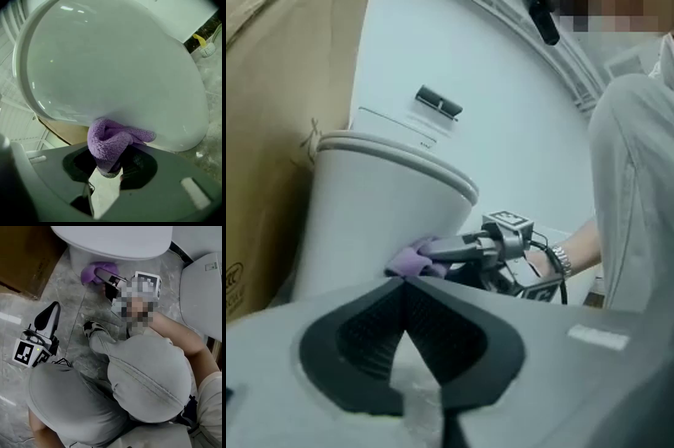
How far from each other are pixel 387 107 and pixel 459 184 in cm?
88.0

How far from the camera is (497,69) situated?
1.33m

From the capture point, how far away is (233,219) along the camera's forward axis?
0.11m

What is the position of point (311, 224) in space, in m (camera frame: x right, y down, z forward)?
(-0.231, 0.011, 0.259)

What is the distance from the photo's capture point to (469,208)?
13.60 inches

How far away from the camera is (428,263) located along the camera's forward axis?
248 millimetres

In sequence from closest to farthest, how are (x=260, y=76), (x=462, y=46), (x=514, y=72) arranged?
(x=260, y=76) → (x=462, y=46) → (x=514, y=72)

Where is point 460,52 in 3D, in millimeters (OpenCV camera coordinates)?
(174, -1325, 1105)

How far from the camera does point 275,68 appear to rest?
7.9 centimetres

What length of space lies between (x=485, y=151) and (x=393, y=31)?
108.1 cm

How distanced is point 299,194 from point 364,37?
1.18 metres

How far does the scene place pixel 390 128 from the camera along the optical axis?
2.090ft

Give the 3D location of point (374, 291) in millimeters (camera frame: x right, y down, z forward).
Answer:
(-38, 37, 92)

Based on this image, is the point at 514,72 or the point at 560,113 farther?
the point at 560,113

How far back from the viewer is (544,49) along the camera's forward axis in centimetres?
156.3

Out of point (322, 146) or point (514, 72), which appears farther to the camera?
point (514, 72)

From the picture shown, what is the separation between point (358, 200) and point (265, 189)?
5.22 inches

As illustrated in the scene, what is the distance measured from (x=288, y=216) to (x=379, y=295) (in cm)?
35.7

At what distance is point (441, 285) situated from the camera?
10.6cm

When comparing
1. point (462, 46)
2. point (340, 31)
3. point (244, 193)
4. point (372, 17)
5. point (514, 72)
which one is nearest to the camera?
point (244, 193)

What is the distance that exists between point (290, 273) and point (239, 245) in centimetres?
47.4

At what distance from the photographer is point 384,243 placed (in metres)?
0.27
